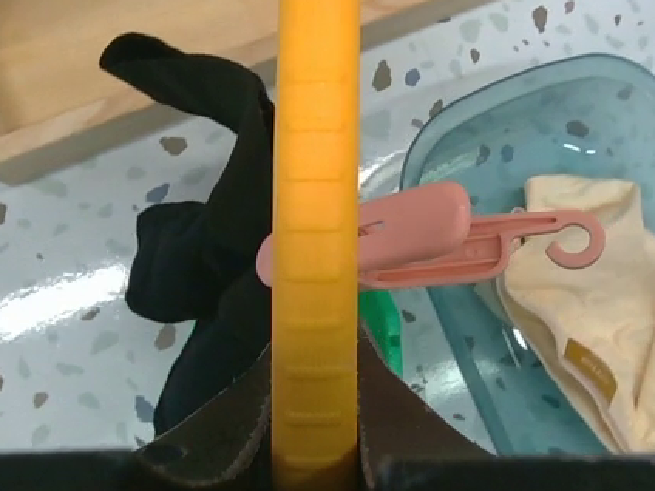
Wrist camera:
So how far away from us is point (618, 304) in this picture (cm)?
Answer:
It's about 45.7 centimetres away.
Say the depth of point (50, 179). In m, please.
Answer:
Point (50, 179) sits about 0.439 metres away.
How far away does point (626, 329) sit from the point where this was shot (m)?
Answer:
That's 0.461 metres.
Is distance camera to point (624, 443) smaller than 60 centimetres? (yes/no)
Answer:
Yes.
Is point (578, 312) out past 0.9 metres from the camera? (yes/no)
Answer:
No.
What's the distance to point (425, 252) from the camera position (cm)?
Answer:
I'd estimate 12.3 centimetres.
